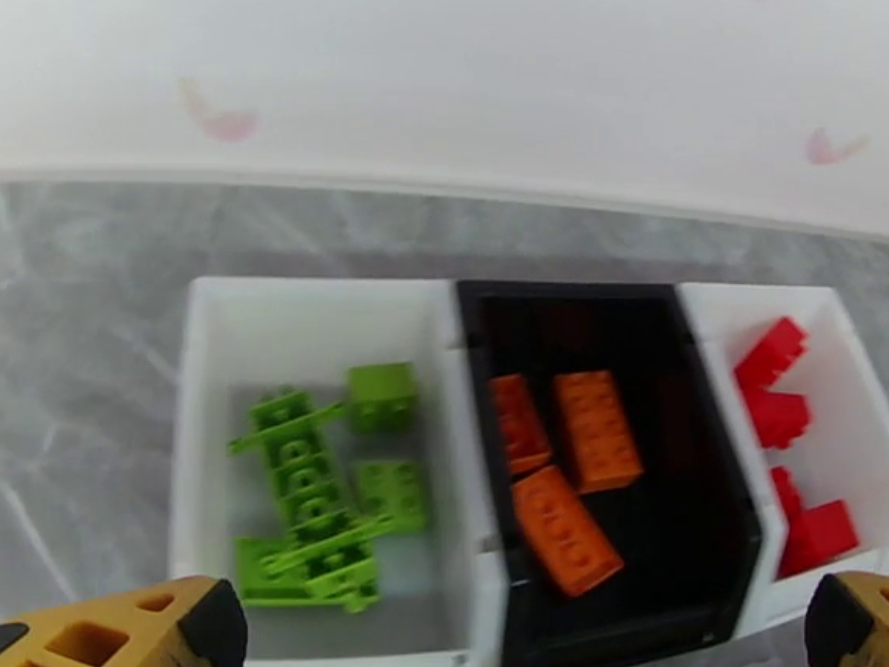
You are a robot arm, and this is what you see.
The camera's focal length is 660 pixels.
If I flick the red lego seen at (781, 346) sideways toward whichever left-or-right border of the image is farthest, does it go right or left?
Options: right | left
=> left
If the orange brick seen at (529, 451) stays put and the green lego seen at (381, 391) is nudged so they separate, which way is the green lego seen at (381, 391) nudged, right or left, as the camera sees it?
Options: left | right
=> left
If a scanner read this picture from top to bottom, which of the orange sloped lego seen at (563, 534) or the green lego seen at (381, 391) would get scanned last?
Options: the orange sloped lego | the green lego
=> the orange sloped lego
If the image were spun a whole turn in its own plane, would the green lego seen at (381, 391) lie to the left or right of the red lego seen at (781, 346)?
Options: left | right
=> left
If something struck the black container seen at (685, 534) on its right as seen in the photo, would the black container seen at (685, 534) move toward the middle or the edge of the frame?
Options: the middle | the edge
=> the middle
